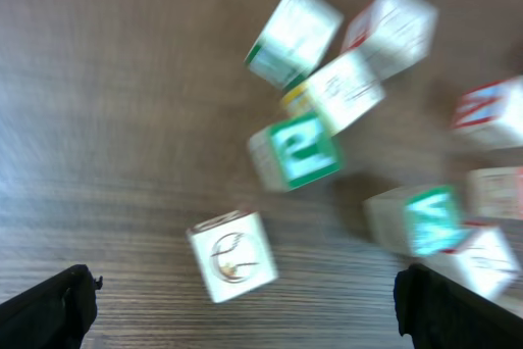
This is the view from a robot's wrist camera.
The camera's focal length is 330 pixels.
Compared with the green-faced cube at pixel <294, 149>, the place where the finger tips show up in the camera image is lower.
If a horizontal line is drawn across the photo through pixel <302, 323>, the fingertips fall above it.
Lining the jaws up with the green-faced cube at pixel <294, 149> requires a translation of 2.0 cm right and 1.4 cm up.
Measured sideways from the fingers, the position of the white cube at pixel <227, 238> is 0.8 cm left.
